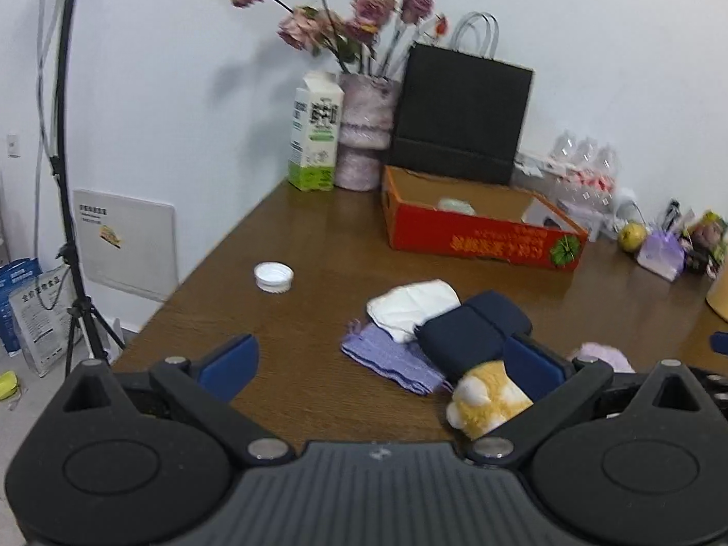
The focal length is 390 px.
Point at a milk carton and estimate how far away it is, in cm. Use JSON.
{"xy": [316, 122], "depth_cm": 71.0}
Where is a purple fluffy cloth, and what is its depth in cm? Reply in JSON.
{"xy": [367, 345], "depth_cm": 34.6}
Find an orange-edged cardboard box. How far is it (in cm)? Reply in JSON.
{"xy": [513, 225], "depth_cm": 56.5}
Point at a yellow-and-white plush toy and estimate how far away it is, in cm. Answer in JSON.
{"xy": [487, 399], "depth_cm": 24.8}
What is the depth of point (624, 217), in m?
0.850
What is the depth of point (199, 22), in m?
0.776
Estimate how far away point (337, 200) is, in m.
0.735
